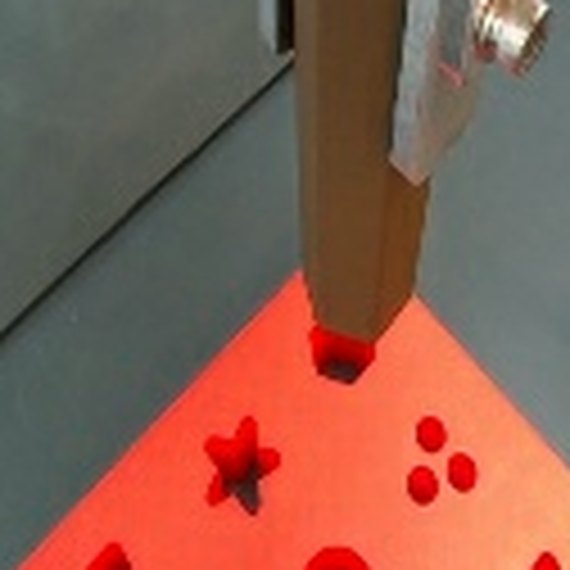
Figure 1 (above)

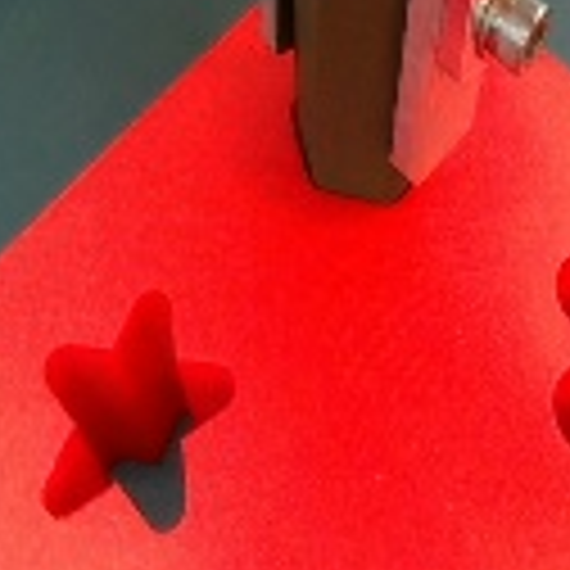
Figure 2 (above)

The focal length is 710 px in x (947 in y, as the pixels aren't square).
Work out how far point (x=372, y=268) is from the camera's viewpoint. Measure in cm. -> The camera sees point (x=372, y=268) at a depth of 14.5cm.
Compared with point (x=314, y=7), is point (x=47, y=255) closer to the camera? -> nope
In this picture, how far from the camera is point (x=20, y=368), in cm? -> The range from the camera to point (x=20, y=368) is 13.8cm.
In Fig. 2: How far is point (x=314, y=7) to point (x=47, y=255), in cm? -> Measured in 3D, the distance from point (x=314, y=7) to point (x=47, y=255) is 6.7cm.
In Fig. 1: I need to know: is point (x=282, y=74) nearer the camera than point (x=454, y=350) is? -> nope
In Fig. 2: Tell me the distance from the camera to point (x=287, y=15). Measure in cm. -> From the lens, point (x=287, y=15) is about 14.0cm away.
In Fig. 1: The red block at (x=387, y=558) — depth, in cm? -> As far as I can tell, the red block at (x=387, y=558) is 33.0cm from the camera.
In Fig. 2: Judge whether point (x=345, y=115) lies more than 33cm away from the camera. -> nope
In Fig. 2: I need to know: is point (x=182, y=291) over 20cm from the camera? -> nope
